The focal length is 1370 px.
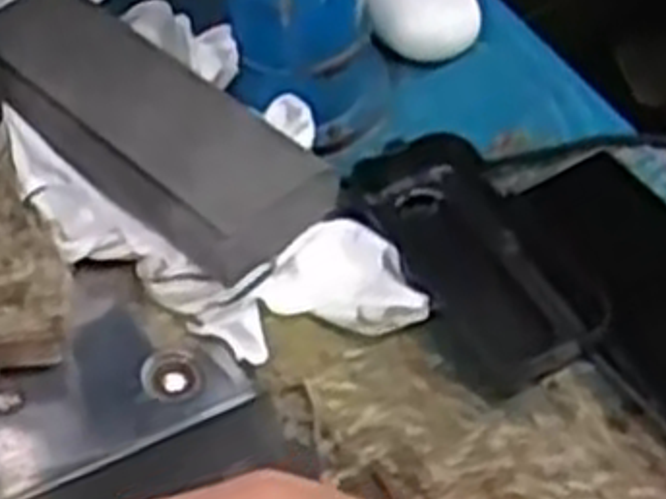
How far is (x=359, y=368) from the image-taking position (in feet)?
1.682

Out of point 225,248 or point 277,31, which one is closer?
point 225,248

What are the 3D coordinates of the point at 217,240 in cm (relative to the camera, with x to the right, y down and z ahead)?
(-4.1, -0.3, 48.5)

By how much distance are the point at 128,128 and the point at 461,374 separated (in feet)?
0.501

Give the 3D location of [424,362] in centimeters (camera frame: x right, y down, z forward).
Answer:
(3.3, 4.2, 51.5)

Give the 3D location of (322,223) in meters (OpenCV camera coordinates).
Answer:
(-0.005, -0.010, 0.535)

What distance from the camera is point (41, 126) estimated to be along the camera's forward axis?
0.526 metres

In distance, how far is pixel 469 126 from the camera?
59.9cm

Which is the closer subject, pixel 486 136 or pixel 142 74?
pixel 142 74

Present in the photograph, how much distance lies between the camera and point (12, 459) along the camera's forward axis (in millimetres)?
480

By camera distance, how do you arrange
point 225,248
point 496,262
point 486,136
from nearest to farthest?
point 225,248
point 496,262
point 486,136

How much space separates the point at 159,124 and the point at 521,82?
0.583 ft

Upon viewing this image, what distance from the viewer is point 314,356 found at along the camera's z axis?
1.689 feet

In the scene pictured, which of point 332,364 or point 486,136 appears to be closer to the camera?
point 332,364

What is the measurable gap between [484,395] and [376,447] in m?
0.047

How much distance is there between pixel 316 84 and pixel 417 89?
0.068m

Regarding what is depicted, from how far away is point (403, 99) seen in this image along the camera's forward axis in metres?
0.608

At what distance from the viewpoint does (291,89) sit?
0.557 metres

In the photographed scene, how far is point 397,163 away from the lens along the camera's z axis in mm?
553

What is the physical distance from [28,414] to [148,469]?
0.050 m

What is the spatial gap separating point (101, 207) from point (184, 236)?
0.150 ft

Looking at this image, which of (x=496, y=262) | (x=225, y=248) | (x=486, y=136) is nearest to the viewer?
(x=225, y=248)

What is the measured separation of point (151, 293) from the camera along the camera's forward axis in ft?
1.707
